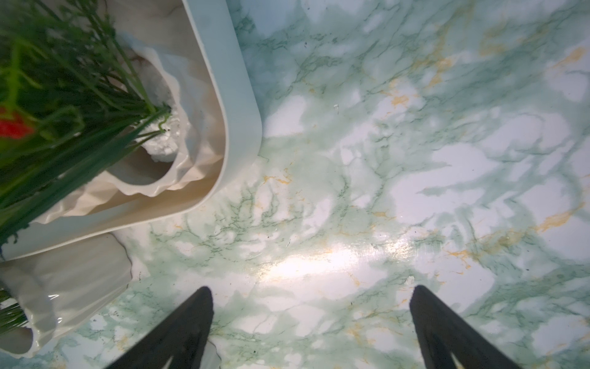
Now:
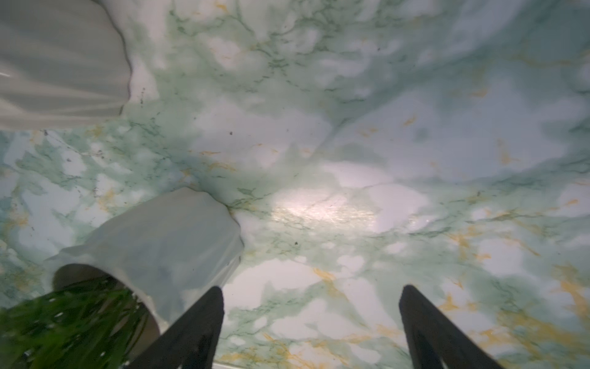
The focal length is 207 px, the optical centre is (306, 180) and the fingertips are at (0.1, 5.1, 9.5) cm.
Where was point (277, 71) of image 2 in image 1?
[216, 254]
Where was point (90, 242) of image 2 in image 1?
out of view
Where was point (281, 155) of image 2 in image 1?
[230, 298]
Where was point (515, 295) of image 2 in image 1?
[402, 362]
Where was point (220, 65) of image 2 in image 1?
[183, 254]
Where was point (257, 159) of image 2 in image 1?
[216, 303]
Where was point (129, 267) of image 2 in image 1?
out of view
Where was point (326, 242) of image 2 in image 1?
[273, 347]
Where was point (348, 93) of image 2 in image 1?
[259, 260]
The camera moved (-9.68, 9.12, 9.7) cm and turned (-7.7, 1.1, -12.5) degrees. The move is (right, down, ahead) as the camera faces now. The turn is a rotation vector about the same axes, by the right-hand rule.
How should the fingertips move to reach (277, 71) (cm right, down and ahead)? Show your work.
Match in image 1: (216, 254)
Lens distortion: small, but non-square pixels can throw off triangulation
Estimated depth ≈ 14.1 cm
Right of the camera ≈ -2.0 cm
Down from the camera ≈ -7.0 cm
Offset = (right, down, depth) − fingertips = (-2.0, -7.0, 14.1) − (0.1, 5.1, 9.5) = (-2.1, -12.1, 4.6) cm
Between the fingers? no
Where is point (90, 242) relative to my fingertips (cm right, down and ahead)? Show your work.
Match in image 1: out of view, so can't triangulate
Estimated depth ≈ 11.4 cm
Right of the camera ≈ -12.0 cm
Down from the camera ≈ 3.2 cm
Offset = (right, down, depth) − fingertips = (-12.0, 3.2, 11.4) − (0.1, 5.1, 9.5) = (-12.1, -1.9, 1.9) cm
Between the fingers? no
